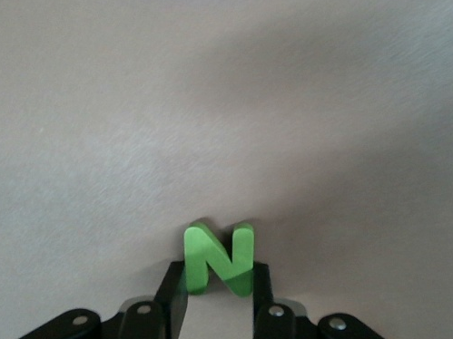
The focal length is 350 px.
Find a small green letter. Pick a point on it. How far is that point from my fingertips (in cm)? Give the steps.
Where the fingertips would meet: pixel (218, 293), depth ≈ 16.4 cm
Small green letter: pixel (204, 249), depth ≈ 15.0 cm
Ahead = object depth - fingertip depth = 15.0 - 16.4 = -1.4 cm
Right of the fingertips ≈ -0.5 cm
Down from the fingertips ≈ -2.4 cm
Total distance = √(ahead² + right² + down²) = √((-1.4)² + (-0.5)² + (-2.4)²) = 2.8 cm
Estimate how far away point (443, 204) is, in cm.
15.1
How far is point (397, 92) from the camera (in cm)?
14.6
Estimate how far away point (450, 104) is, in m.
0.146
